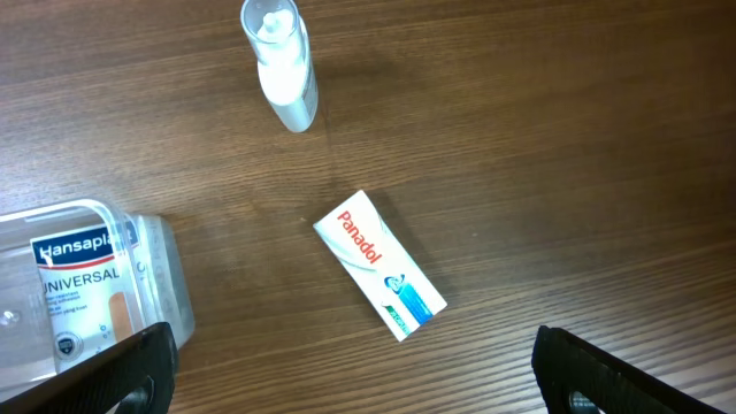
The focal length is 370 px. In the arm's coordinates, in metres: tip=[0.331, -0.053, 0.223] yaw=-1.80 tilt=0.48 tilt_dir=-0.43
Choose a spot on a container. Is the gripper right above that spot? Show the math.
Container: pixel (90, 288)
Going straight down, the gripper lands at: (339, 259)
Gap right in the picture ≈ -0.181 m
Gap up in the picture ≈ -0.020 m
Picture right, in the arm's axes = (cos(yaw), sin(yaw)) = (cos(-1.80), sin(-1.80)) = (-0.227, -0.974)
Picture up, in the arm's axes = (-sin(yaw), cos(yaw)) = (0.974, -0.227)
Move = gap right × picture right + gap up × picture up = -0.181 × (-0.227, -0.974) + (-0.020) × (0.974, -0.227) = (0.022, 0.181) m
New position = tip + move = (0.331, -0.053) + (0.022, 0.181) = (0.353, 0.128) m
Distance to move = √(0.022² + 0.181²) = 0.182 m
Lined up (within 0.02 m)? 0.182 ≥ 0.02, so no
